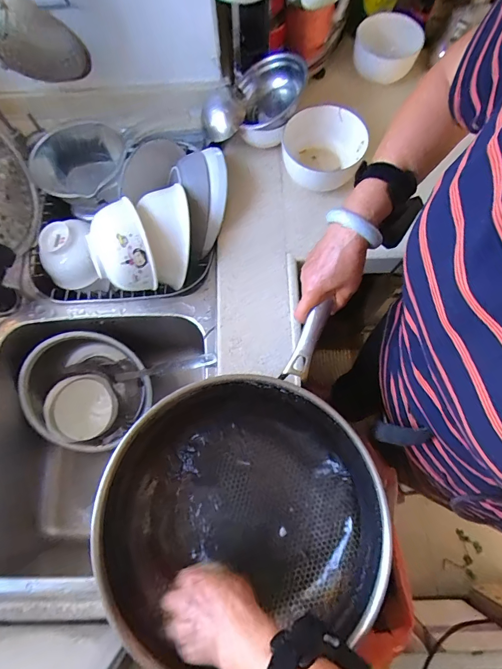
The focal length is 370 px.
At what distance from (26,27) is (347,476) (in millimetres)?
725

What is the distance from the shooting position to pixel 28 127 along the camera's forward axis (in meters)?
0.714

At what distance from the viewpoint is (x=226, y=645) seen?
0.327 metres

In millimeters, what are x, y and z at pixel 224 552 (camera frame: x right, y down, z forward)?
(-33, 278, 476)

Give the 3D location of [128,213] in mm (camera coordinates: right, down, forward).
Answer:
(-182, -180, 555)

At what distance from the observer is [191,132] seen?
702mm

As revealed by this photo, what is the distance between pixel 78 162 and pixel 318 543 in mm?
732

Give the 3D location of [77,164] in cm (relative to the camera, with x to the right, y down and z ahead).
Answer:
(-31.5, -31.0, 68.1)

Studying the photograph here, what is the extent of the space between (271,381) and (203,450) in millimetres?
141

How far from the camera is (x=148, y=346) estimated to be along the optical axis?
783 millimetres

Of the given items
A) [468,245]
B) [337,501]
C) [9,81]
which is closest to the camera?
[468,245]

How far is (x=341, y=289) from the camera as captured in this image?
17.73 inches

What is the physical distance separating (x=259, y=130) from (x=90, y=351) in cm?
50.6

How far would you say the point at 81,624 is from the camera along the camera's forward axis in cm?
45.7

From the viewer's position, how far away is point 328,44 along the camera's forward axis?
712 mm

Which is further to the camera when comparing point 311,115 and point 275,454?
point 311,115

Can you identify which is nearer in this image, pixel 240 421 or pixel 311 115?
pixel 240 421

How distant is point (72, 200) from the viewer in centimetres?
64.9

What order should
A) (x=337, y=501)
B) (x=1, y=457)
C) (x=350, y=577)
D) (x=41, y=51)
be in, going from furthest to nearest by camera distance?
(x=1, y=457) → (x=41, y=51) → (x=337, y=501) → (x=350, y=577)

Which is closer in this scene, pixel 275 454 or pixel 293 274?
pixel 275 454

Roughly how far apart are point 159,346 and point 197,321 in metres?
0.199

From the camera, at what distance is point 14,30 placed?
0.499 metres

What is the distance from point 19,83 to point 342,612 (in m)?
0.912
